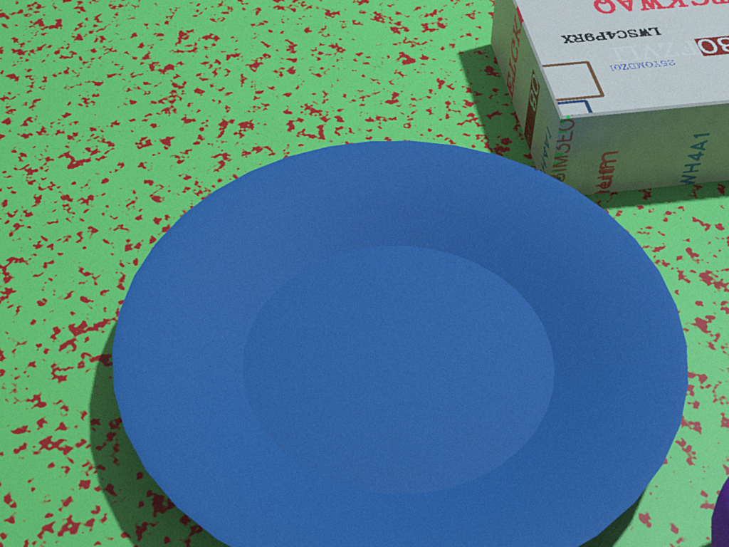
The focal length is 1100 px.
Let me know how far beyond the point at 710,120 the point at 402,91 sits along the viewing direction. [metres] Leave out the unit.

0.061

Let me know how far beyond the point at 636,379 the point at 614,161 sits along the viewing direction. [metres] Leave out the unit.

0.063

What's the camera's distance to the plate near 399,355? [metres] Leave out the unit.

0.351

In this picture, how far from the camera is the point at 195,214? [metres] Leave out the unit.

0.373

does the camera sit more than 0.9 m from the point at 587,265
Yes or no?

no

